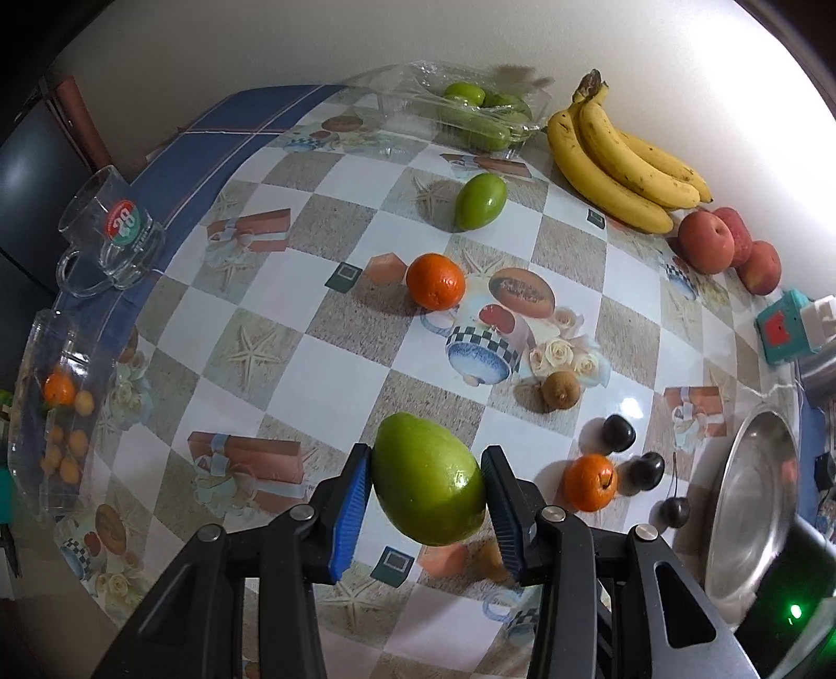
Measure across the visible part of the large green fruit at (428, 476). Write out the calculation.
Actual size ≈ 3.6 cm
Endpoints: (375, 493), (477, 462)
Apparent size = √((477 - 375)² + (493 - 462)²) = 107 px
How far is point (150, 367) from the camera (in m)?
0.200
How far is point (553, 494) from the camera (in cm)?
18.9
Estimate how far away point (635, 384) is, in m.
0.213
